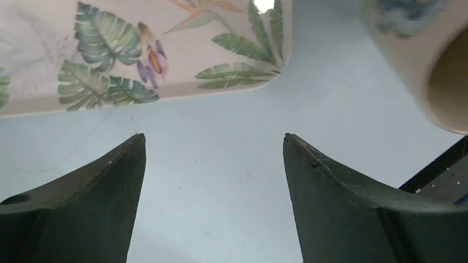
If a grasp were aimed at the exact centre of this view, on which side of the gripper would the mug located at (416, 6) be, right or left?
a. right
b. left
a
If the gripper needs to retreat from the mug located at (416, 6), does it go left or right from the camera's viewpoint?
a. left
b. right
a
